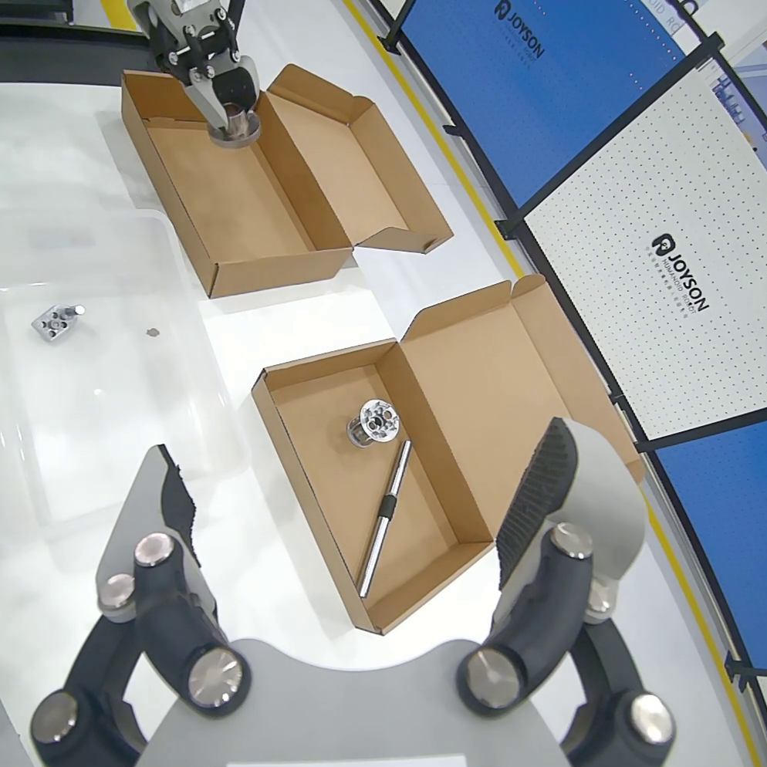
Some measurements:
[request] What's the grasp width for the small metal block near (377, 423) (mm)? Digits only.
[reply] 50
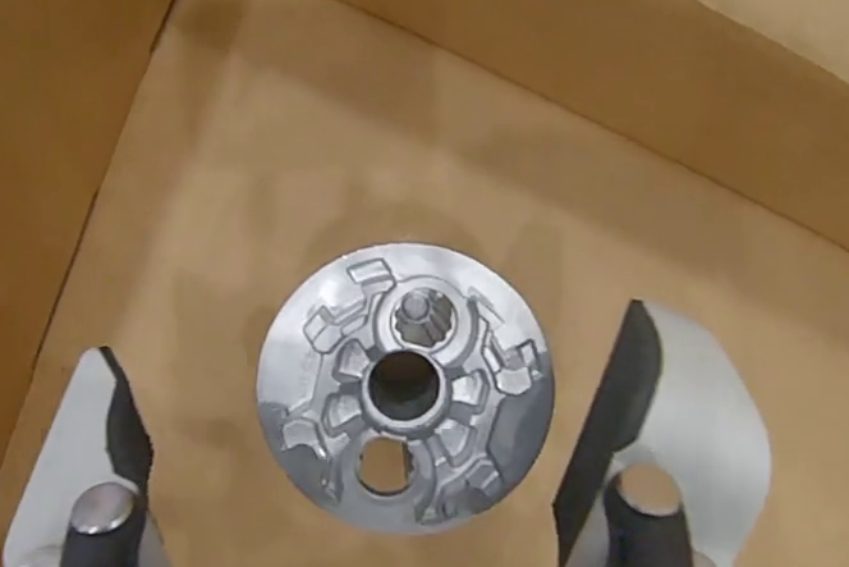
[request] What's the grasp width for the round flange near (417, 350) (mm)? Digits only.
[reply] 54
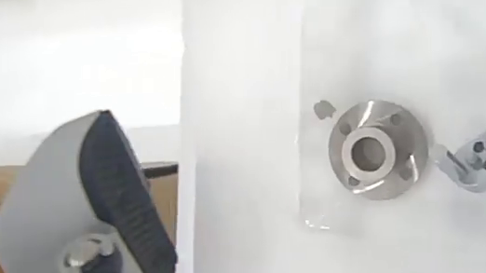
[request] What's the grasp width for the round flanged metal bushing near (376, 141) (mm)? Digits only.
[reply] 53
